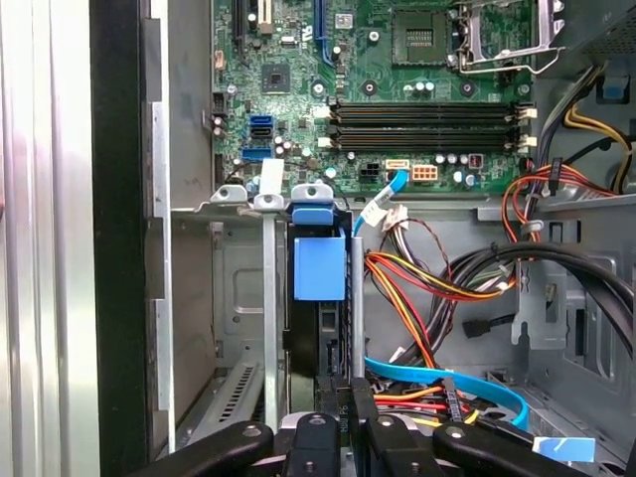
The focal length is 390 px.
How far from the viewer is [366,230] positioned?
0.32 metres

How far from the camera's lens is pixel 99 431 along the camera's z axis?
0.15 m

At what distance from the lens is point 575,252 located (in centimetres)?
23.2

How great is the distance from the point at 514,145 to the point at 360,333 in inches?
8.28

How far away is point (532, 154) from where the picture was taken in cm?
30.5

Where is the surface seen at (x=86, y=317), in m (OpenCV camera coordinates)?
(-0.193, 0.062, 0.326)

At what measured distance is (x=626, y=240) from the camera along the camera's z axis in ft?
0.69

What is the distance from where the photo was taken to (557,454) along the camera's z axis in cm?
12.6

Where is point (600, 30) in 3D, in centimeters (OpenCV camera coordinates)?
(17.6, -13.3, 24.3)

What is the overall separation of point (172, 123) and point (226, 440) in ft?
0.61

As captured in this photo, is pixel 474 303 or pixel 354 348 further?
pixel 474 303

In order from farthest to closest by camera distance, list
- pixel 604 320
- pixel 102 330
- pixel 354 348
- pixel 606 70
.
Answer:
pixel 606 70, pixel 604 320, pixel 354 348, pixel 102 330

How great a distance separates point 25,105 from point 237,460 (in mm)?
355

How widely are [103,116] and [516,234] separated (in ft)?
0.94

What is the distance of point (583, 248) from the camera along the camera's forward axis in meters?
0.25

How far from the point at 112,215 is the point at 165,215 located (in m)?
0.02

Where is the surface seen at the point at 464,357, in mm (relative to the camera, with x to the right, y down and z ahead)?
(122, 94, 325)

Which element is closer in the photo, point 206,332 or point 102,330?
point 102,330

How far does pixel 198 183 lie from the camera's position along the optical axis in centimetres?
27.2

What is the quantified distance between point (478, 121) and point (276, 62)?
0.16 m

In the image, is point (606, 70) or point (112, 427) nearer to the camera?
point (112, 427)

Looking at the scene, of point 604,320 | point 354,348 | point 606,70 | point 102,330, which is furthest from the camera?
point 606,70

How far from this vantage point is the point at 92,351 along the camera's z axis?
32.7 cm
